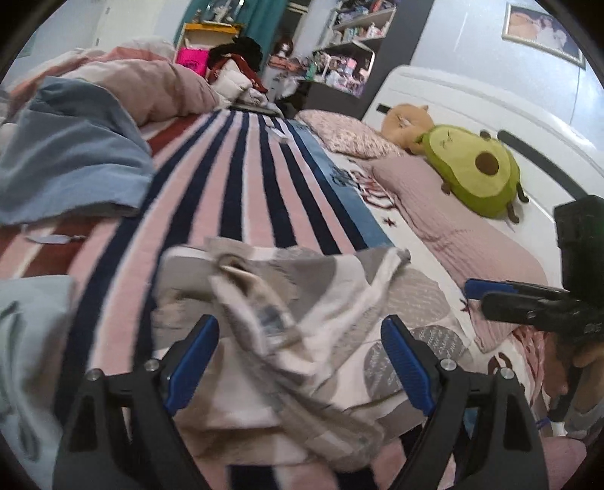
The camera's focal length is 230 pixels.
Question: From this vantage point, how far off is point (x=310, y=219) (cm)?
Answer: 37.8 cm

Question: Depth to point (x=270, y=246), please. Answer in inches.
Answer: 11.4 in

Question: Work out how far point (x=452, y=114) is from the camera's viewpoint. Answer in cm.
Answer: 71.2 cm

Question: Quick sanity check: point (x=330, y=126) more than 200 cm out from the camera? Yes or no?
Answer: no

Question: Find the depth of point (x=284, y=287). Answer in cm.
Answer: 15.9 cm

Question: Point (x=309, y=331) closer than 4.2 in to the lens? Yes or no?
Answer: no

